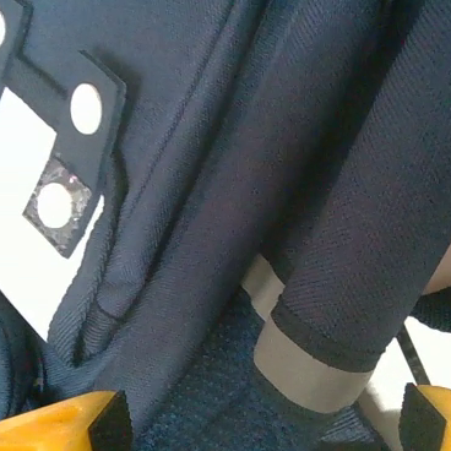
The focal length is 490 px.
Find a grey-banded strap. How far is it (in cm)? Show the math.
Location: (315, 365)
Endpoints: (257, 344), (354, 399)
Size in the image = √((354 - 257)² + (399 - 344)²) = 112 px
Physical size ≈ 2.4 cm
Distance = focal length · physical size / size in the image = 490 · 2.4 / 112 = 10.5 cm
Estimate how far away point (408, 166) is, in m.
0.092
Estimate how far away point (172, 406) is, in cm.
13.6
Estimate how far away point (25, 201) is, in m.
0.159
